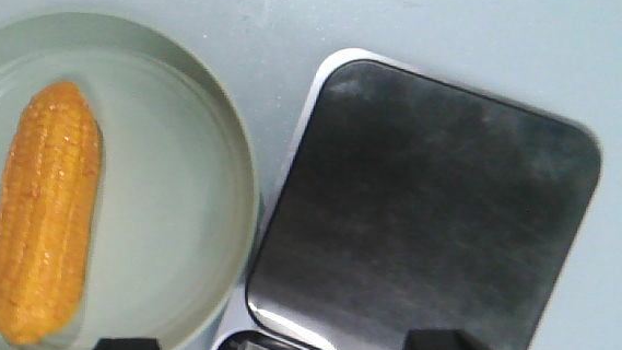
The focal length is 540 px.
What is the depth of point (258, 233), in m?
0.27
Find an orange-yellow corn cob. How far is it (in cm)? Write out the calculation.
Location: (33, 280)
Edge pixels: (21, 342), (71, 82)
Size in the image = sqrt((71 - 21)^2 + (342 - 82)^2) = 265 px
Actual size ≈ 13.3 cm
Distance from the camera = focal length * actual size / size in the image = 540 * 13.3 / 265 = 27.1 cm
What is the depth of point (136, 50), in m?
0.29
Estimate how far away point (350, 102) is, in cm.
25.7
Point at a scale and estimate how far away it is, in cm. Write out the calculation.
Location: (433, 198)
Edge pixels: (263, 224), (534, 329)
Size in the image = sqrt((534 - 263)^2 + (329 - 224)^2) = 291 px
Actual size ≈ 13.6 cm
Distance from the camera = focal length * actual size / size in the image = 540 * 13.6 / 291 = 25.2 cm
